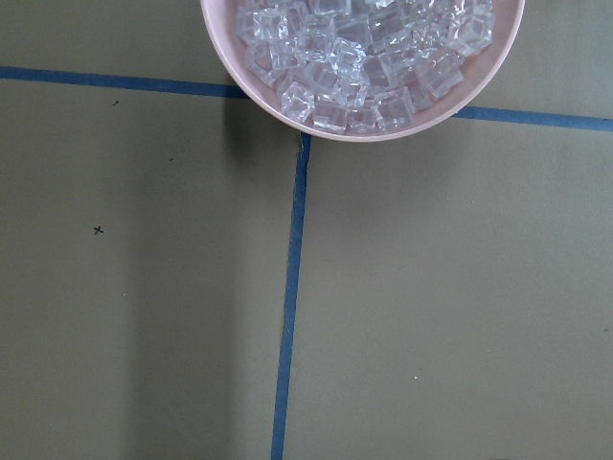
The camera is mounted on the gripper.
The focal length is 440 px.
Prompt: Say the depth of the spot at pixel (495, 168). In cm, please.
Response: I'd estimate 37.3 centimetres.

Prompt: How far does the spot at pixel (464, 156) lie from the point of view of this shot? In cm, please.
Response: Approximately 37.2 centimetres.

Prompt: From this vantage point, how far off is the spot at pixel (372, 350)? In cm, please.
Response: The spot at pixel (372, 350) sits about 38.0 centimetres away.

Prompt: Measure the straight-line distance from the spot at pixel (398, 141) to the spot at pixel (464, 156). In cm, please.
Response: I'd say 5.6 centimetres.

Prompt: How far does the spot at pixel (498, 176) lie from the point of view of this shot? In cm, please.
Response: 37.3 centimetres.

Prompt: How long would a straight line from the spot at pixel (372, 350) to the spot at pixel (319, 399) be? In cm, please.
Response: Around 6.2 centimetres, point to point.

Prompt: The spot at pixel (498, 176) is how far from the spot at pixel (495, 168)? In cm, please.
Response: About 0.8 centimetres, straight-line.

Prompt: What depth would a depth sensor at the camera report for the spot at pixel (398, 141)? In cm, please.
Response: Maybe 37.1 centimetres.

